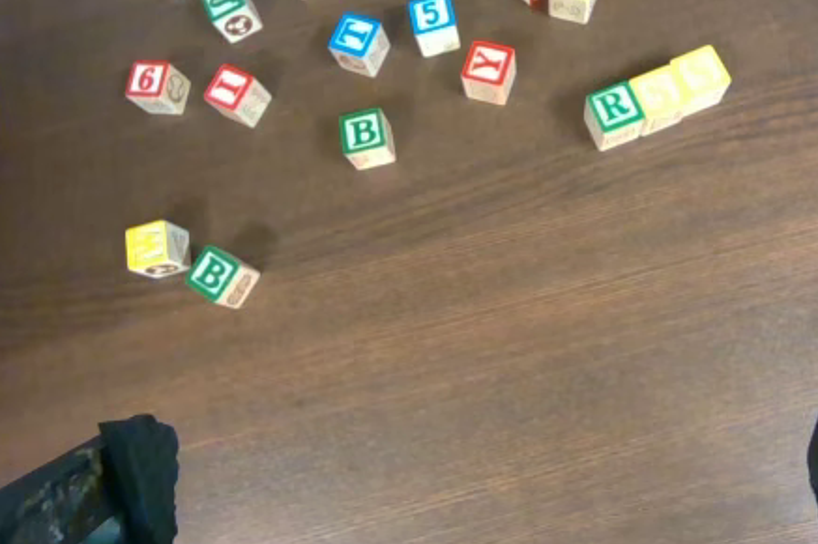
Input: What's the yellow cube seen at (704,81)'s width?
Output: 3.2 cm
Input: I'd like to know the distance between the yellow cube seen at (704,81) and the yellow-faced cube seen at (160,240).
Output: 38.2 cm
